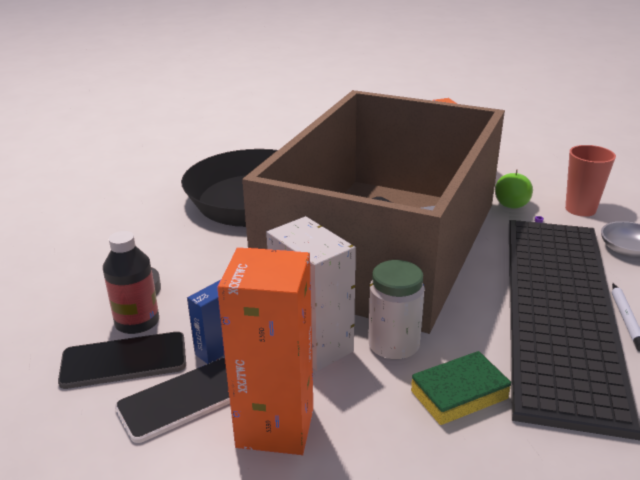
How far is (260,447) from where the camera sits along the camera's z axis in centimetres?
69.7

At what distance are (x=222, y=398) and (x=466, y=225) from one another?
42.2 cm

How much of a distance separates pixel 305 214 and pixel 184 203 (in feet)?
1.28

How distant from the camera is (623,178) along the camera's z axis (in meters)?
1.24

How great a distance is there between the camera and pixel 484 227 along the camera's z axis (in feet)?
3.58

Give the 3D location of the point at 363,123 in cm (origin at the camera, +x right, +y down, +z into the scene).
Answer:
(7.5, -20.2, 116.9)

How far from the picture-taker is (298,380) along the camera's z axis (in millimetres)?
641

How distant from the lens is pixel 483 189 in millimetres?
1030

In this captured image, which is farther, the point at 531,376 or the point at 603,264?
the point at 603,264

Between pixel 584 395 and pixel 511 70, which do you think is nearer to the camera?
pixel 584 395

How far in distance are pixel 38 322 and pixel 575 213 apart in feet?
2.76

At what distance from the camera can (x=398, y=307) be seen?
0.77m

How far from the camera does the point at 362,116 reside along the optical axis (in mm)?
1163

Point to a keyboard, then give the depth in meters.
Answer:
(565, 334), 0.834 meters

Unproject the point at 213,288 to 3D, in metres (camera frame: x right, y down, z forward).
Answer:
(-0.126, 0.057, 0.799)

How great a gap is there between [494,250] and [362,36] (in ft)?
4.23

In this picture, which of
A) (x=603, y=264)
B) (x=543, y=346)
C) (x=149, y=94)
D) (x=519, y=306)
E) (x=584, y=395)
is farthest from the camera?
(x=149, y=94)

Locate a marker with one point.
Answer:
(627, 315)

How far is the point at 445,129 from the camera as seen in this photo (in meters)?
1.11
